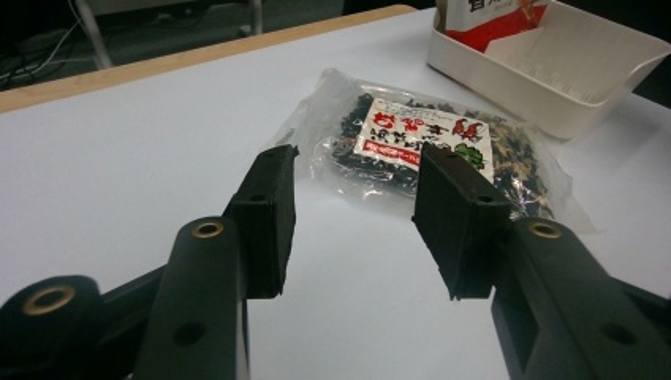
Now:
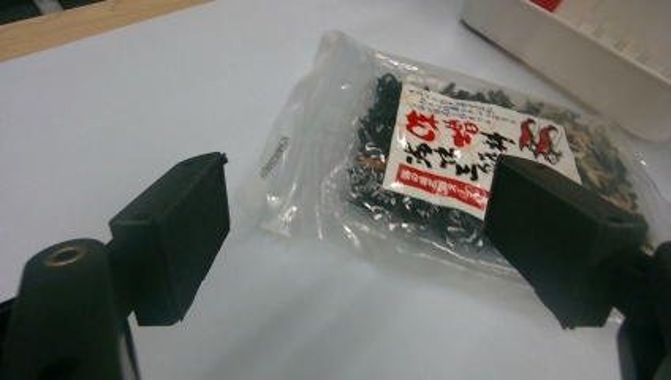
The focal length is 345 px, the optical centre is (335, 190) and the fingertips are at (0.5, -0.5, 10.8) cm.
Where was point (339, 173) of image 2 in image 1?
[326, 144]
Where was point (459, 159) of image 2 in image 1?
[408, 138]
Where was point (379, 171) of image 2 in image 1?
[352, 144]
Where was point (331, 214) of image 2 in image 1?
[319, 165]
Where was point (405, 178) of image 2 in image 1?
[369, 147]
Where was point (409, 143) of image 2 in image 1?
[373, 128]
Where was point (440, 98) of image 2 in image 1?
[400, 106]
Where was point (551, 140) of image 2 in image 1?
[476, 130]
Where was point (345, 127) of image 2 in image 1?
[332, 121]
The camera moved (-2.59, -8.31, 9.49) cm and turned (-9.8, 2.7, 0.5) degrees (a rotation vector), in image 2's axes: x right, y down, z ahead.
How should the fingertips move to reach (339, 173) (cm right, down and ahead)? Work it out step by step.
In image 1: (326, 144)
Lens distortion: small
With the camera's turn undone = (326, 144) rotated by (9.8, -2.7, -0.5) degrees = (308, 82)
Disparity in y = 82 - 173 = -91 px
Pixels from centre = 82 - 190 = -108 px
Depth = (focal length × move down - pixels from centre × move ahead) / disparity = (345 × (-8.31) - (-108) × 9.49) / (-91) = (-2866.95 - (-1024.92)) / (-91) = -1842.03 / (-91) = 20.2 cm
Right of the camera = (x - centre x) × depth / focal length = (339 - 335) × 20.2 / 345 = 0.2 cm
Down from the camera = (y - centre y) × depth / focal length = (173 - 190) × 20.2 / 345 = -1.0 cm
Offset = (right, down, depth) - fingertips = (0.2, -1.0, 20.2) - (0.5, -0.5, 10.8) = (-0.3, -0.5, 9.4) cm
Between the fingers? no
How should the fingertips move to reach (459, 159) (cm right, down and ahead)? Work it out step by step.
In image 1: (408, 138)
Lens distortion: small
With the camera's turn undone = (408, 138) rotated by (9.8, -2.7, -0.5) degrees = (393, 76)
Disparity in y = 76 - 159 = -83 px
Pixels from centre = 76 - 190 = -114 px
Depth = (focal length × move down - pixels from centre × move ahead) / disparity = (345 × (-8.31) - (-114) × 9.49) / (-83) = (-2866.95 - (-1081.86)) / (-83) = -1785.09 / (-83) = 21.5 cm
Right of the camera = (x - centre x) × depth / focal length = (459 - 335) × 21.5 / 345 = 7.7 cm
Down from the camera = (y - centre y) × depth / focal length = (159 - 190) × 21.5 / 345 = -1.9 cm
Offset = (right, down, depth) - fingertips = (7.7, -1.9, 21.5) - (0.5, -0.5, 10.8) = (7.2, -1.4, 10.7) cm
Between the fingers? no
